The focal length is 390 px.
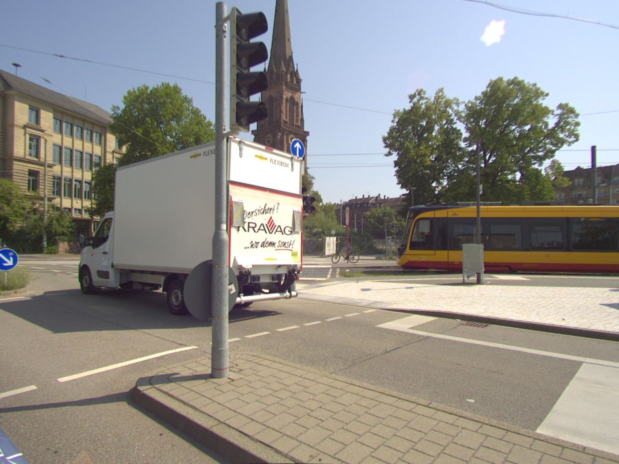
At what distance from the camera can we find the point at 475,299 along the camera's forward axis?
9560 mm

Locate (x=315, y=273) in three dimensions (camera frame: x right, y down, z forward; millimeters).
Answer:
(117, 802, 7610)

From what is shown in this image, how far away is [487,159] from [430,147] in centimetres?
743

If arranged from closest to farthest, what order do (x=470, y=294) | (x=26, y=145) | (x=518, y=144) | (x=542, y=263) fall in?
(x=470, y=294) < (x=542, y=263) < (x=518, y=144) < (x=26, y=145)

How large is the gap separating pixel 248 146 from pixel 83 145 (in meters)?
61.4

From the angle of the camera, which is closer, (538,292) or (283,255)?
(283,255)

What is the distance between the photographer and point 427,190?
4621 cm

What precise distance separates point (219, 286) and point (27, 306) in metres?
5.00

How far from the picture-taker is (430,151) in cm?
4738

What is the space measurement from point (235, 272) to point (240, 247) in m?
0.43

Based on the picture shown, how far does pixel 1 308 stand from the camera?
27.0 ft

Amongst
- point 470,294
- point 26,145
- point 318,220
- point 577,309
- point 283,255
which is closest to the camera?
point 283,255

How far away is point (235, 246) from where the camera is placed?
643 cm

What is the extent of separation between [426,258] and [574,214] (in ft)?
22.9

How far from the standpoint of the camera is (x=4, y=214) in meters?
38.4

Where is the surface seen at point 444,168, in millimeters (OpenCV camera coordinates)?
(17048, -7766, 49866)

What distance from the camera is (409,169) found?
47100mm

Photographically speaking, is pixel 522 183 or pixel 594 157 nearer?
pixel 594 157

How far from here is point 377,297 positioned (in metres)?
10.4

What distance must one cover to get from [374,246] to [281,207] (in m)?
42.2

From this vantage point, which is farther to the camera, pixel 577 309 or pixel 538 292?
pixel 538 292

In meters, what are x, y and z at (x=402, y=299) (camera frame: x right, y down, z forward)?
(2.40, 1.69, 10.20)

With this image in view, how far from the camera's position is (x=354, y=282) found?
14.4 m
